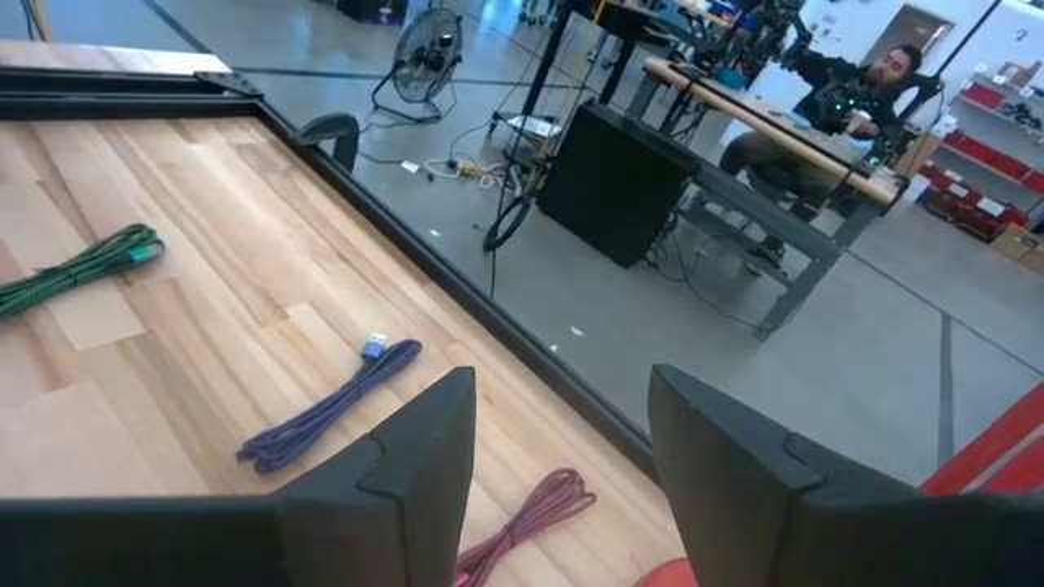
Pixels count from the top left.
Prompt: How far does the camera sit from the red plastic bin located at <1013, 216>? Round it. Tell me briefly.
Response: Depth: 514 cm.

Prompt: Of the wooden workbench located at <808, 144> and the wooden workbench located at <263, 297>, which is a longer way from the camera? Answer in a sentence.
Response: The farther one is the wooden workbench located at <808, 144>.

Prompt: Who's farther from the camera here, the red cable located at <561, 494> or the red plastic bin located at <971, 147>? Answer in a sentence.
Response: The red plastic bin is farther.

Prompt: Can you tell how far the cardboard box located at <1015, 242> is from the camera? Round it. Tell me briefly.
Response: 524 cm from the camera.

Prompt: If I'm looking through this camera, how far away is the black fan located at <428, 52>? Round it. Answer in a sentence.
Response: I'd say 315 cm.

